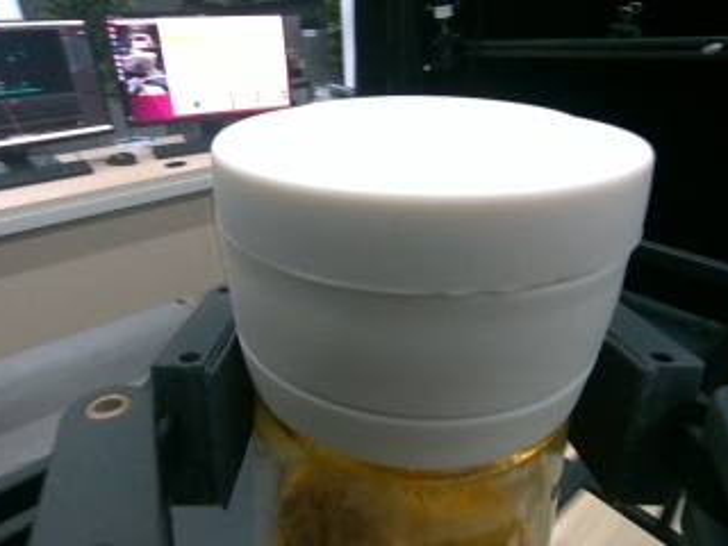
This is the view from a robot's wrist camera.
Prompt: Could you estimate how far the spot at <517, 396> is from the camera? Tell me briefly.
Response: Maybe 0.06 m.

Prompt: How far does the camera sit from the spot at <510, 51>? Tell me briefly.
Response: I'd say 1.18 m.

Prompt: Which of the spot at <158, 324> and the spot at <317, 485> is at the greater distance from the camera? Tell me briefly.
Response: The spot at <158, 324> is the more distant one.

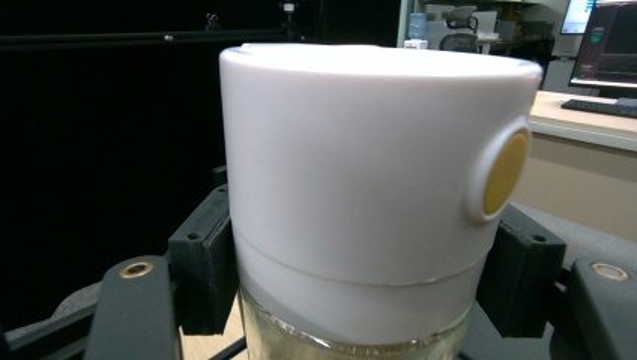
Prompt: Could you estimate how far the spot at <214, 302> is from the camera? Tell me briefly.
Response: Maybe 0.07 m.

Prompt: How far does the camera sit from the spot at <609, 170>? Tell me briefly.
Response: I'd say 1.18 m.

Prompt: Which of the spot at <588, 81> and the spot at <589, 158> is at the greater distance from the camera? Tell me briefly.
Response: The spot at <588, 81> is the more distant one.

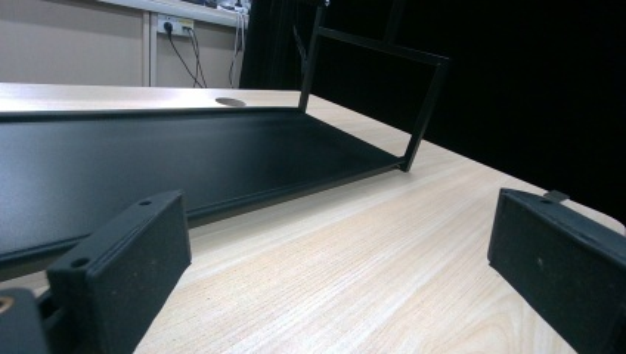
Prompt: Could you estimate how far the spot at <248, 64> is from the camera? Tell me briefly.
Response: Maybe 1.53 m.

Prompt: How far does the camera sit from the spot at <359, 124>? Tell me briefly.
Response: I'd say 0.55 m.

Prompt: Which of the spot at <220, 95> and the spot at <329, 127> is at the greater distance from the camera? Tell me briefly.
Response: The spot at <220, 95> is the more distant one.

